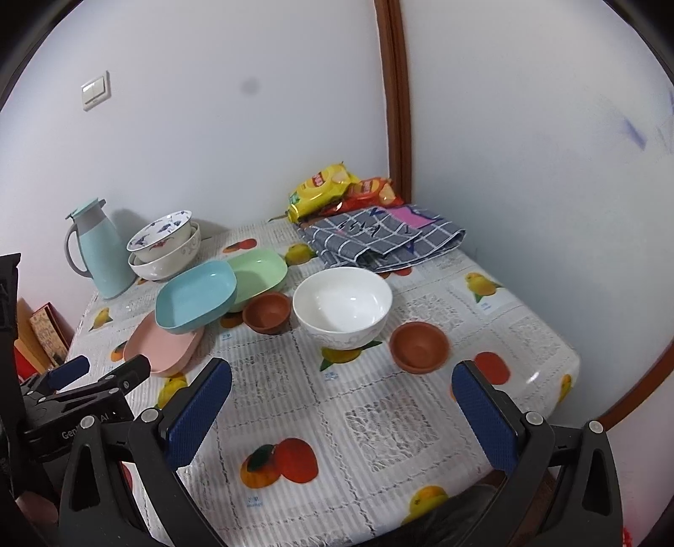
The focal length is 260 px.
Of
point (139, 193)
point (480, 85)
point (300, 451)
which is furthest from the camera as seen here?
point (139, 193)

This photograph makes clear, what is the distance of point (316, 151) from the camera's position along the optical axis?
640mm

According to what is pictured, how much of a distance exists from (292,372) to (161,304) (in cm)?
24.4

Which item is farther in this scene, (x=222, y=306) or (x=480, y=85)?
(x=480, y=85)

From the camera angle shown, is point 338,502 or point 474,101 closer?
point 338,502

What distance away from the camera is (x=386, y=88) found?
0.586m

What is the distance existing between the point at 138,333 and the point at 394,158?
0.782 metres

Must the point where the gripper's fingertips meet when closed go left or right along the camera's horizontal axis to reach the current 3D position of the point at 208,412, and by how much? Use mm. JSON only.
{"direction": "left", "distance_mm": 53}

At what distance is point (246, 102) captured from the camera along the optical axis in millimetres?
491

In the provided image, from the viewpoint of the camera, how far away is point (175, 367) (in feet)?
0.922

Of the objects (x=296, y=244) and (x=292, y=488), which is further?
(x=296, y=244)

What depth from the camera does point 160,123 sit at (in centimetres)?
41.9

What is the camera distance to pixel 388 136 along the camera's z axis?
68.7 cm

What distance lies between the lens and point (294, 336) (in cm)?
34.8

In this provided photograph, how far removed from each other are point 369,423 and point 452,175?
0.591 metres

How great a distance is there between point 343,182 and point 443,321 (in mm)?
374

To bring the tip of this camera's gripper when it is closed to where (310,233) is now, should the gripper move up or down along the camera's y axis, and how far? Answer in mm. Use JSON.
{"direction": "up", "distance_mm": 138}

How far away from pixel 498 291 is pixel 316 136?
58.1 cm

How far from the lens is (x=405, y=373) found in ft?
0.948

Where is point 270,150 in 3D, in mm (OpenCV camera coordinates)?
(-188, -354, 591)

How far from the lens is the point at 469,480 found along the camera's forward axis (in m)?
0.181

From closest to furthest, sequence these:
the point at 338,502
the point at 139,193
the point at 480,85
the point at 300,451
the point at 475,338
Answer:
1. the point at 338,502
2. the point at 300,451
3. the point at 475,338
4. the point at 480,85
5. the point at 139,193

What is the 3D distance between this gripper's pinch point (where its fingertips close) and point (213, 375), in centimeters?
6.5

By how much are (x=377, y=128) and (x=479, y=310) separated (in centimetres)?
60.5

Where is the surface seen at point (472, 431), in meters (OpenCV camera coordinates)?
(0.137, 0.153, 0.217)

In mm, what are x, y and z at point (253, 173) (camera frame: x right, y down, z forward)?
(-232, -298, 605)

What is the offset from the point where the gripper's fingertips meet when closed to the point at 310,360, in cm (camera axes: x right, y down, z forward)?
(-4.1, 5.6, 18.7)
